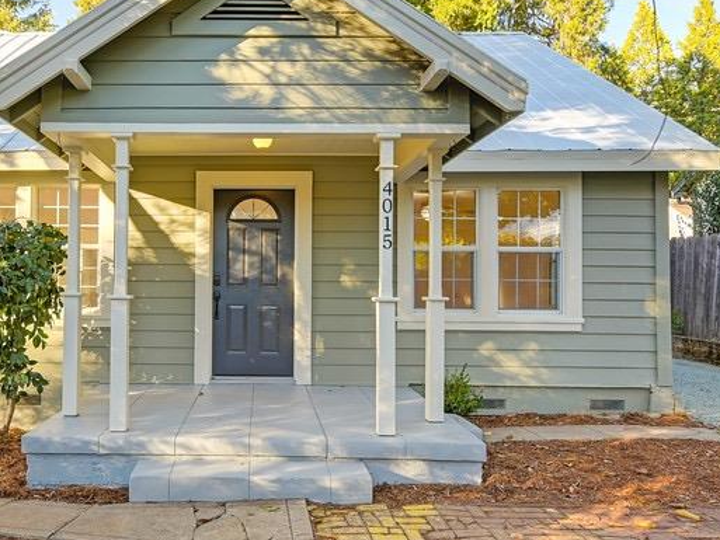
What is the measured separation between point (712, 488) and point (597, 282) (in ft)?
9.57

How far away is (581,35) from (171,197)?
15899 mm

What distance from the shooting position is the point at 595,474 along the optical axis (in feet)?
17.7

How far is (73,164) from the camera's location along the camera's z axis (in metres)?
5.16

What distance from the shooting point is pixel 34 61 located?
4.43m

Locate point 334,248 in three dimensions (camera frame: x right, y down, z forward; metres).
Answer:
(-0.32, -0.22, 7.10)

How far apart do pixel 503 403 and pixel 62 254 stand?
4963 millimetres

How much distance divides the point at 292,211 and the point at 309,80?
220 centimetres

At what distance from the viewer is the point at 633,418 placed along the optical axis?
758cm

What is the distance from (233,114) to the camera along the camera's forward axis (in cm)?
493

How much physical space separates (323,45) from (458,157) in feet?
7.21

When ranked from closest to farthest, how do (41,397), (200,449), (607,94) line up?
(200,449)
(41,397)
(607,94)

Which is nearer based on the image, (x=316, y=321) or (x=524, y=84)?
(x=524, y=84)

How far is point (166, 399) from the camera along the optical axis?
5964mm

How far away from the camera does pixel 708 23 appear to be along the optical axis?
26.2 meters

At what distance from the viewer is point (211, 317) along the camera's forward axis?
6.82 meters

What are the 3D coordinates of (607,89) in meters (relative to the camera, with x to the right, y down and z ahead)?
(3.12, -2.35, 9.32)

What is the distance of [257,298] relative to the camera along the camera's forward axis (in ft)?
22.9

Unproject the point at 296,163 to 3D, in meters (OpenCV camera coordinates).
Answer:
(-0.72, -1.14, 7.00)

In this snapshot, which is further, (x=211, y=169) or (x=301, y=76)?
(x=211, y=169)

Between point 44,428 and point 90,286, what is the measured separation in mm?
2449

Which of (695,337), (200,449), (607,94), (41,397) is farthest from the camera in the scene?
(695,337)

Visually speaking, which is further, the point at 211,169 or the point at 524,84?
the point at 211,169
